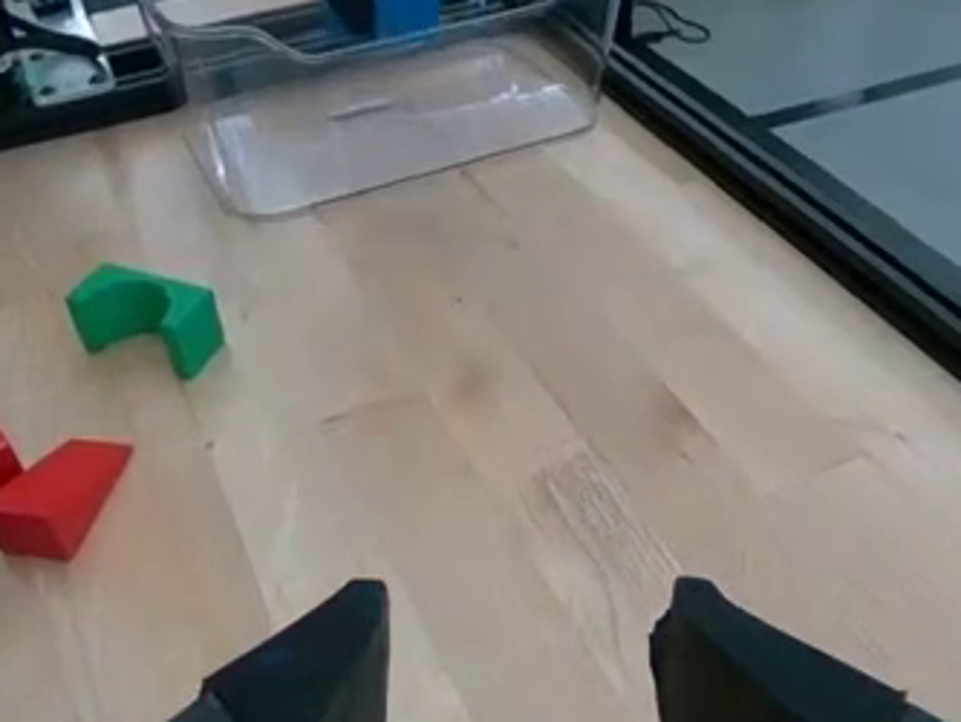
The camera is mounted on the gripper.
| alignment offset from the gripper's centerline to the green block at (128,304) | 15 cm left, 3 cm down. |
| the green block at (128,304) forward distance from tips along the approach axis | 32 cm. |
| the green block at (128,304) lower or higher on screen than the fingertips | Higher. |
